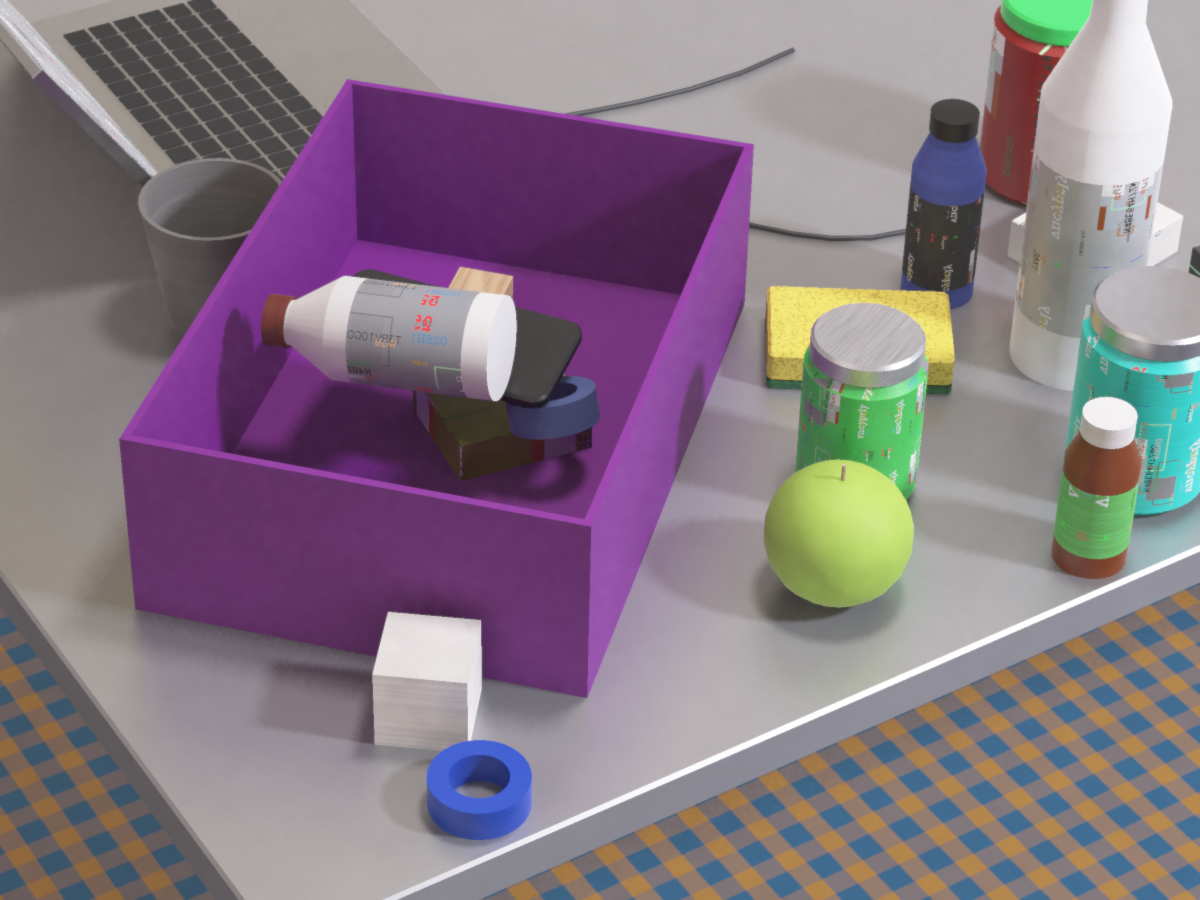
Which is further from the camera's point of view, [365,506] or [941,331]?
[941,331]

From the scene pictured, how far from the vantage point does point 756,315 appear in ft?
6.511

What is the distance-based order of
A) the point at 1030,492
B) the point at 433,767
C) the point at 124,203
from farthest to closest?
the point at 124,203 > the point at 1030,492 > the point at 433,767

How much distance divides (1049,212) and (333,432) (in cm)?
44.3

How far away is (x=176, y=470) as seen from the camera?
168.2 centimetres

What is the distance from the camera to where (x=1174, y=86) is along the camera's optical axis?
87.03 inches

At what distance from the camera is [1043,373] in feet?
6.329

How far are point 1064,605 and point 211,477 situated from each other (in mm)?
482

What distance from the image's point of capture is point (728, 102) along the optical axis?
218.2 cm

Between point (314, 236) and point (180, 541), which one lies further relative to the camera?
point (314, 236)

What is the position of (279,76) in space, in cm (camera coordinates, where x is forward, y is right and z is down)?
(217.3, -22.0, -25.7)

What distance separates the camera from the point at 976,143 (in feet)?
6.357

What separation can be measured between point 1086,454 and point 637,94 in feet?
1.843

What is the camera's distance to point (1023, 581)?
5.863 feet

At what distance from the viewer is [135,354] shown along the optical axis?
1939mm

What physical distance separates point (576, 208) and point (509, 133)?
64mm

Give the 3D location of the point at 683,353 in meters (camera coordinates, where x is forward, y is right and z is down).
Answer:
(1.807, 0.048, -0.055)
